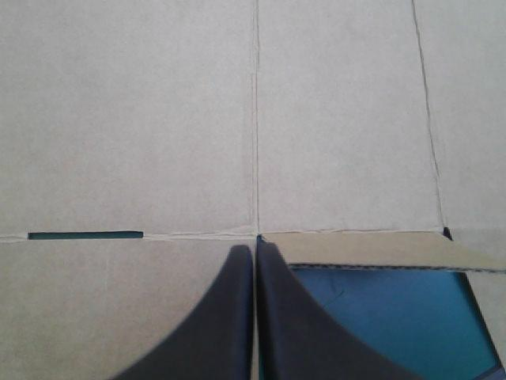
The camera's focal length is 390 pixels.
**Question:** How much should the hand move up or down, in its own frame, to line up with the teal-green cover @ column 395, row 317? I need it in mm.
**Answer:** Down by 72 mm.

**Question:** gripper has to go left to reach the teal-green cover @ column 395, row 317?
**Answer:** Nope.

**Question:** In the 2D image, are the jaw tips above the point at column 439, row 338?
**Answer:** Yep.

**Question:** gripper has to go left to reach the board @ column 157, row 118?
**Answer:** Yep.

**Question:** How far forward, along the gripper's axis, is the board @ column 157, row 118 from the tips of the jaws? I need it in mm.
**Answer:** Around 137 mm.

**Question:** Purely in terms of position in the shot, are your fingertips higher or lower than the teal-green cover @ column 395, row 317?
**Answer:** Higher.

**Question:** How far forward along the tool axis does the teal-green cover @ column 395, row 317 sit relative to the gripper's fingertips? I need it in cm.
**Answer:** Around 6.4 cm.

